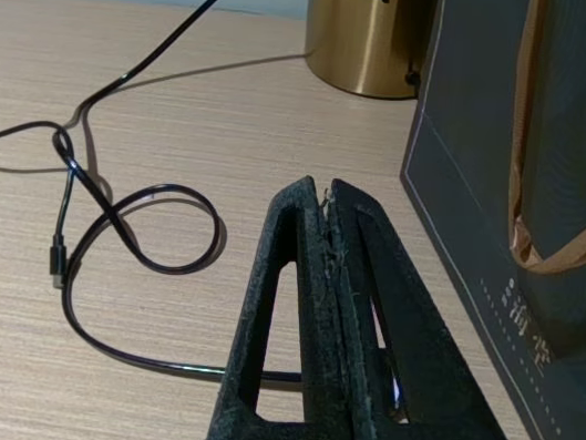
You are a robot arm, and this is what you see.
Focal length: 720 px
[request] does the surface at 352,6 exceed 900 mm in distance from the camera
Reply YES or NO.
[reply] NO
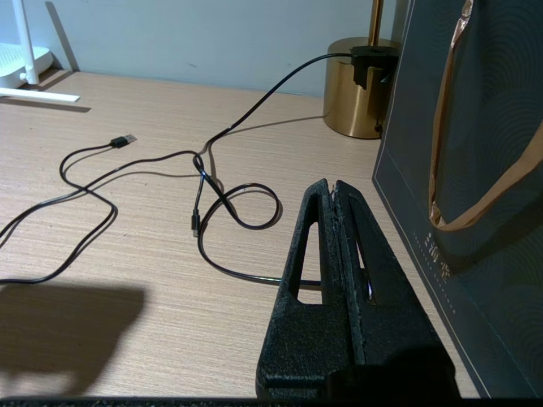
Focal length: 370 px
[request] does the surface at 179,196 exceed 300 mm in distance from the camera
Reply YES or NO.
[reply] YES
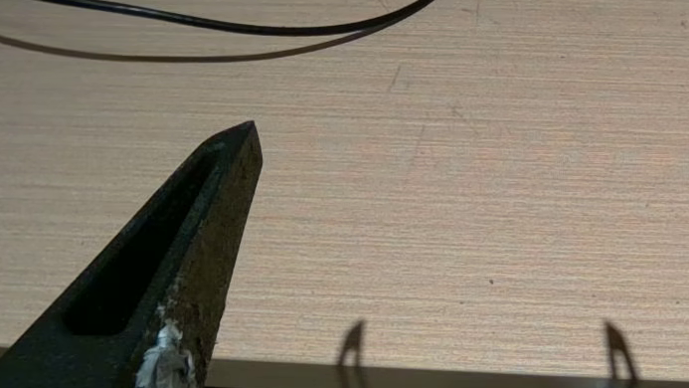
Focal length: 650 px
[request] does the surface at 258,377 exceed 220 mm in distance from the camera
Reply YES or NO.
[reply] YES
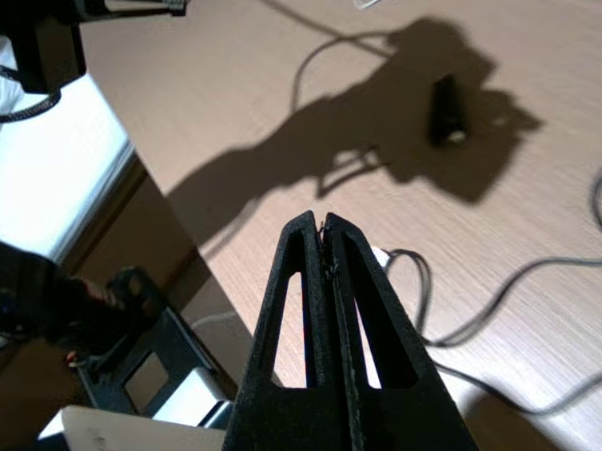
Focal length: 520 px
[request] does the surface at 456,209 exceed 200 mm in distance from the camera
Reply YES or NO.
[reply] YES
